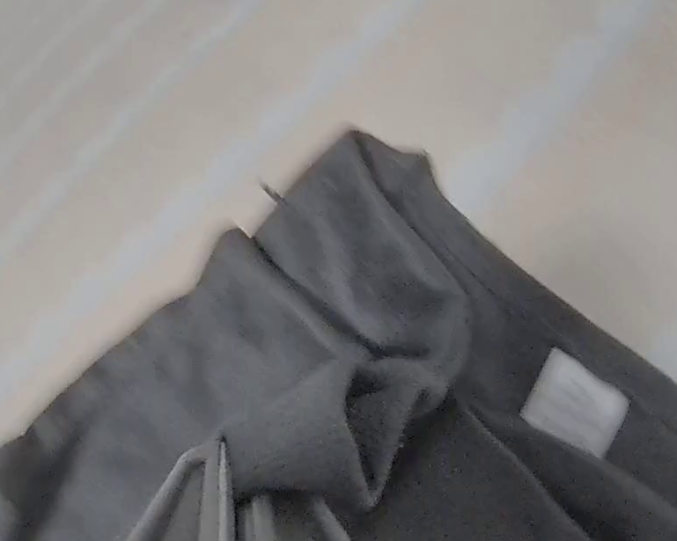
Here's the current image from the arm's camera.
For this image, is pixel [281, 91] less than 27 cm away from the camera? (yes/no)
yes

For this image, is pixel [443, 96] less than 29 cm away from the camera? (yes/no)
yes

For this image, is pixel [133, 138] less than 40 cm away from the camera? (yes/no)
yes

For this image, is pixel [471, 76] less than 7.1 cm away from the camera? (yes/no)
no

